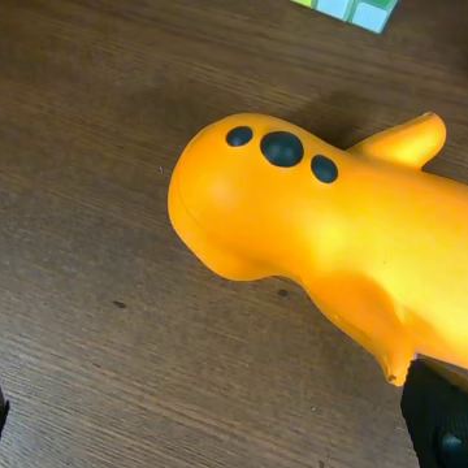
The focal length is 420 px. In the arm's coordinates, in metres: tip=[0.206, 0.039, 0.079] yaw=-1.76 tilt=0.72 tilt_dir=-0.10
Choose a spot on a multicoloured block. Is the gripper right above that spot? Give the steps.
Multicoloured block: pixel (372, 18)
Where the gripper would land: (221, 367)
Offset right in the image: about 0.077 m
Offset up in the image: about 0.172 m
Image right, in the arm's axes = (cos(yaw), sin(yaw)) = (cos(-1.76), sin(-1.76)) = (-0.188, -0.982)
Image up, in the arm's axes = (-sin(yaw), cos(yaw)) = (0.982, -0.188)
Move = offset right * image right + offset up * image up = 0.077 * (-0.188, -0.982) + 0.172 * (0.982, -0.188) = (0.154, -0.108) m
Target = tip + move = (0.206, 0.039) + (0.154, -0.108) = (0.360, -0.069) m
Length of the move = sqrt(0.154^2 + (-0.108)^2) = 0.188 m
Lined up (within 0.02 m)? 0.188 >= 0.02, so no
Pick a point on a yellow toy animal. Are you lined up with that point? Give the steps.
Yellow toy animal: pixel (424, 267)
Where the gripper would land: (221, 367)
Offset right in the image: about 0.066 m
Offset up in the image: about 0.033 m
Image right, in the arm's axes = (cos(yaw), sin(yaw)) = (cos(-1.76), sin(-1.76)) = (-0.188, -0.982)
Image up, in the arm's axes = (-sin(yaw), cos(yaw)) = (0.982, -0.188)
Move = offset right * image right + offset up * image up = 0.066 * (-0.188, -0.982) + 0.033 * (0.982, -0.188) = (0.020, -0.071) m
Target = tip + move = (0.206, 0.039) + (0.020, -0.071) = (0.226, -0.032) m
Length of the move = sqrt(0.020^2 + (-0.071)^2) = 0.074 m
Lined up (within 0.02 m)? 0.074 >= 0.02, so no
